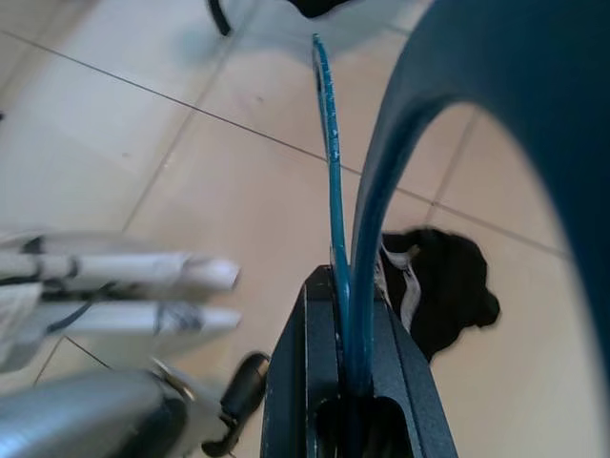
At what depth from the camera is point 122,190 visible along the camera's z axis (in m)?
0.906

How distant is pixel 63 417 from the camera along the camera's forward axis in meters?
0.278

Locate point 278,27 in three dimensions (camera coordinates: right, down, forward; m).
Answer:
(-0.065, -0.480, 0.930)

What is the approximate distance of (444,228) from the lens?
68.3cm

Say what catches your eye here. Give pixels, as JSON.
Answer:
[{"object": "thin blue hanger", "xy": [333, 180]}]

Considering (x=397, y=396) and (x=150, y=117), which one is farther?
(x=150, y=117)

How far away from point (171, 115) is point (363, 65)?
47.1 cm

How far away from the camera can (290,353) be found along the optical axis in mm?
75

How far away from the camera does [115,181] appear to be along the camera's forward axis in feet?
3.010

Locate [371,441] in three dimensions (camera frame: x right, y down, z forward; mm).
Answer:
(11, 37, 66)

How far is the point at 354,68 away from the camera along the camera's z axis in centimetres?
84.9

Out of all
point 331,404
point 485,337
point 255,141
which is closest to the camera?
point 331,404

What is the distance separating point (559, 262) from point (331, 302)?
677mm

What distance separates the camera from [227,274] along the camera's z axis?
0.742 meters

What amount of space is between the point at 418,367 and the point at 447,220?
25.94 inches

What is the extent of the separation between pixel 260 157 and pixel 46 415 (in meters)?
0.647

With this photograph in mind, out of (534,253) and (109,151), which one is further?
(109,151)

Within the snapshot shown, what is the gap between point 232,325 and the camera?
739mm
